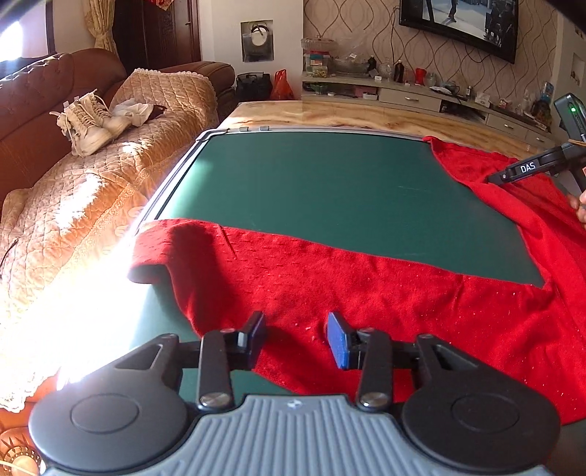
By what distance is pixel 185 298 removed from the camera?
0.17m

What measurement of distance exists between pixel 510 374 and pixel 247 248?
0.739 ft

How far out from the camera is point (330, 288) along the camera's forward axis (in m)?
0.19

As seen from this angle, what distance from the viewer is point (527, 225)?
0.791 feet

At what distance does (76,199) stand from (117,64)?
121.1cm

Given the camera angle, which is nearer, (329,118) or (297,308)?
(297,308)

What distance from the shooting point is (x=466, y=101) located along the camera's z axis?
1.52 meters

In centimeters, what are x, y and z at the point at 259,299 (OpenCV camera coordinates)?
(-2.5, 3.2, 18.3)

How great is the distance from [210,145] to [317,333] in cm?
34.2

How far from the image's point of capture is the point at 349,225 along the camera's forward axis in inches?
9.63

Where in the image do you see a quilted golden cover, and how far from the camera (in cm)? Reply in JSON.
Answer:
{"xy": [73, 205], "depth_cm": 46.8}

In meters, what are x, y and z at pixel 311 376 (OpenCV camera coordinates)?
(0.008, 0.067, 0.139)

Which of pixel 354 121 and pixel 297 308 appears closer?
pixel 297 308

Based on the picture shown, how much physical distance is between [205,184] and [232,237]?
0.355 ft

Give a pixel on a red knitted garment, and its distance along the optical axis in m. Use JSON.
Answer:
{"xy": [366, 293], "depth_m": 0.187}

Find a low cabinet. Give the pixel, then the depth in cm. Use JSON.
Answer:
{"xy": [421, 95], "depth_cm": 156.0}

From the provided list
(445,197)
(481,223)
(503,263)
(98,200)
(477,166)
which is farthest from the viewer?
(98,200)

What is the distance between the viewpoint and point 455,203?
10.96 inches

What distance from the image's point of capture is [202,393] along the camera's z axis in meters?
0.06

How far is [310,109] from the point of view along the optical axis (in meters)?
0.57

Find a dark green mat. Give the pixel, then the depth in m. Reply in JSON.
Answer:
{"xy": [322, 183], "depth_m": 0.296}
